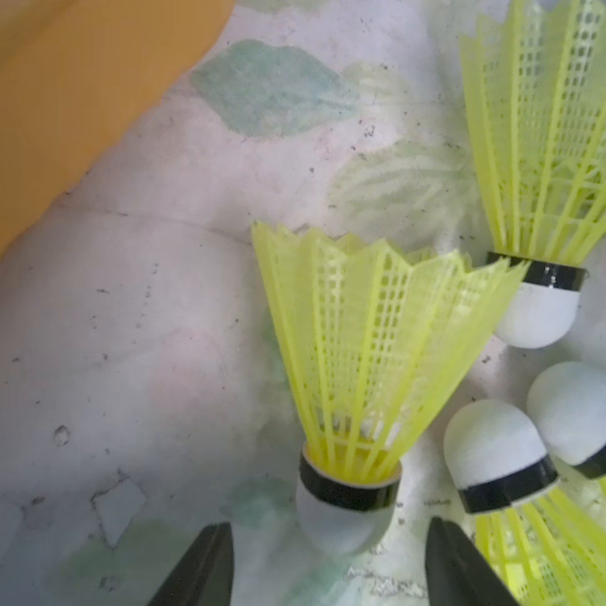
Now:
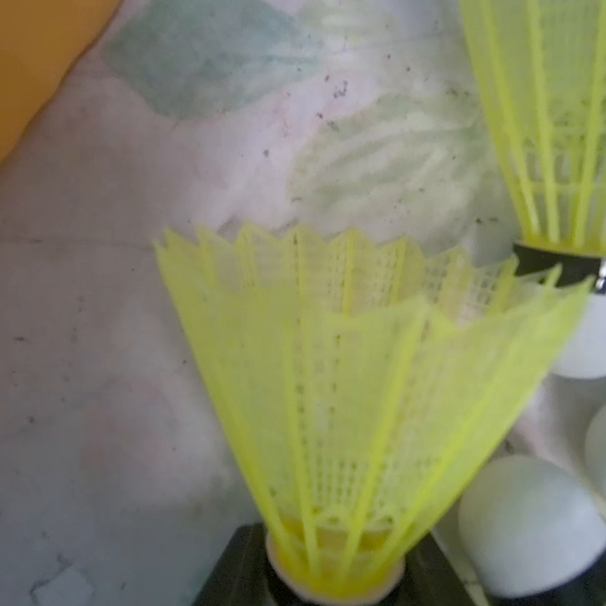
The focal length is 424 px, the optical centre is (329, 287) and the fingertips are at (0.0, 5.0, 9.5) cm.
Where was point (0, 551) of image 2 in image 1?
[67, 464]
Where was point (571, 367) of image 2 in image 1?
[522, 339]
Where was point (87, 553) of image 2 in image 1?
[143, 469]
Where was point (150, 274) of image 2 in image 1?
[216, 249]
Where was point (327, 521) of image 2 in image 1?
[338, 407]
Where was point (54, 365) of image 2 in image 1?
[129, 314]
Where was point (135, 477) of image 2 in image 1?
[189, 408]
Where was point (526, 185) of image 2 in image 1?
[500, 212]
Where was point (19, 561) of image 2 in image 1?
[83, 473]
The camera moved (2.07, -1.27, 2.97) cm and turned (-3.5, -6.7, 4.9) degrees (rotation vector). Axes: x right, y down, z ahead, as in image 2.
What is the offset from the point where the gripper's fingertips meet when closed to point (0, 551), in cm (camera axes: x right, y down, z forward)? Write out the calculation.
Same point in image 1: (67, 464)
Lens distortion: small
Corrected for the turn = (67, 464) rotated by (3.5, 6.7, -4.9) degrees = (150, 443)
Parallax in x = 150 - 0 = 150 px
Pixels from centre = 150 - 329 = -179 px
Depth = (focal length × move right - pixels from centre × move ahead) / parallax = (424 × 2.07 - (-179) × 2.97) / 150 = (877.68 - (-531.63)) / 150 = 1409.31 / 150 = 9.4 cm
Right of the camera ≈ -7.3 cm
Down from the camera ≈ 5.5 cm
Offset = (right, down, depth) - fingertips = (-7.3, 5.5, 9.4) - (0.0, 5.0, 9.5) = (-7.3, 0.5, -0.1) cm
Between the fingers? no
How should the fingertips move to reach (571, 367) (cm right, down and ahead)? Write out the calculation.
Same point in image 1: (522, 339)
Lens distortion: small
Corrected for the turn = (522, 339) rotated by (3.5, 6.7, -4.9) degrees = (587, 296)
Parallax in y = 296 - 367 = -71 px
Pixels from centre = 296 - 287 = 9 px
Depth = (focal length × move down - pixels from centre × move ahead) / parallax = (424 × (-1.27) - 9 × 2.97) / (-71) = (-538.48 - 26.73) / (-71) = -565.21 / (-71) = 8.0 cm
Right of the camera = (x - centre x) × depth / focal length = (571 - 329) × 8.0 / 424 = 4.6 cm
Down from the camera = (y - centre y) × depth / focal length = (367 - 287) × 8.0 / 424 = 1.5 cm
Offset = (right, down, depth) - fingertips = (4.6, 1.5, 8.0) - (0.0, 5.0, 9.5) = (4.6, -3.5, -1.5) cm
Between the fingers? no
